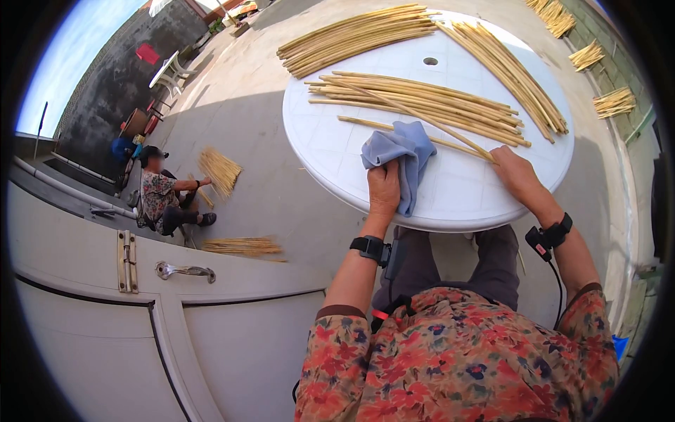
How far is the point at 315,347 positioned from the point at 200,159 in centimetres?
220.3

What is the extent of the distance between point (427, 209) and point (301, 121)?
381mm

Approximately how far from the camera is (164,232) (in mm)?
1413

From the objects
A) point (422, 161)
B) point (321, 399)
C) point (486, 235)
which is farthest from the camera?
point (486, 235)

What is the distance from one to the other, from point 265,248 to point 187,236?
40.56 inches

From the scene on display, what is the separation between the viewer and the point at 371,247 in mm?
340

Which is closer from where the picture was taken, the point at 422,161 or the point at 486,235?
the point at 422,161

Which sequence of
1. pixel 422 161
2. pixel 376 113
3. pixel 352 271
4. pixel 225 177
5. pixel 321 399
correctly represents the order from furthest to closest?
pixel 225 177 > pixel 376 113 > pixel 422 161 > pixel 352 271 > pixel 321 399

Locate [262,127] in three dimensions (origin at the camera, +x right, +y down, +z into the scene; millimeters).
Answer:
(-607, -652, 1582)

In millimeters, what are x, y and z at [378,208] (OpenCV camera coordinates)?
(69, -1, 363)

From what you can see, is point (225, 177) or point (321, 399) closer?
point (321, 399)

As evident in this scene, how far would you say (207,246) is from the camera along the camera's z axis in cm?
156.0

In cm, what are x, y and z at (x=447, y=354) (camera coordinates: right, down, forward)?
(11.8, 15.7, 17.4)

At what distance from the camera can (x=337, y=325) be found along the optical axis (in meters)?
0.26

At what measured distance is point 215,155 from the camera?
1.72 meters

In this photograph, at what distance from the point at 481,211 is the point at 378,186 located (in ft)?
0.67

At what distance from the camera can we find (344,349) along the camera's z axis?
22.5 centimetres

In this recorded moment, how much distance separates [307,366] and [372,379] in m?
0.09

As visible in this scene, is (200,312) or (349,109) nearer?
(200,312)

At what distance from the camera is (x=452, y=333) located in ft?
0.67

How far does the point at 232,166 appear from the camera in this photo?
159.0cm

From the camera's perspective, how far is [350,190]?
0.45 m

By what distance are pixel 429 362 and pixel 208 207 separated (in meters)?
1.90
